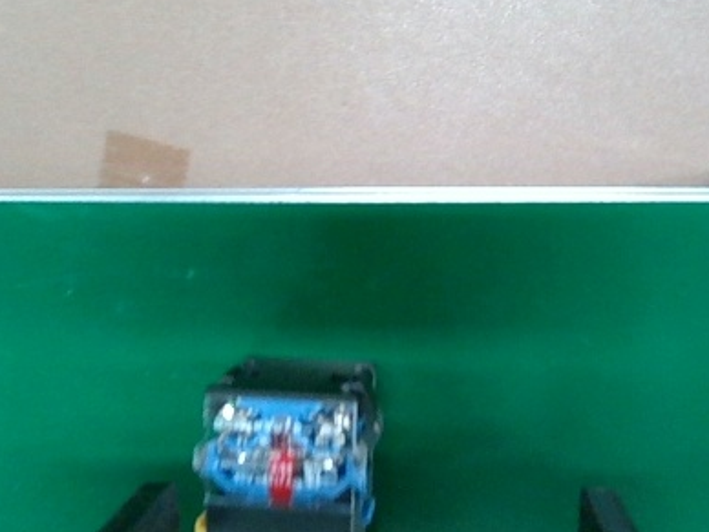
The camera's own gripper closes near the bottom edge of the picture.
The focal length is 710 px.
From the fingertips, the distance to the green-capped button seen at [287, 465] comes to 1.3 inches.
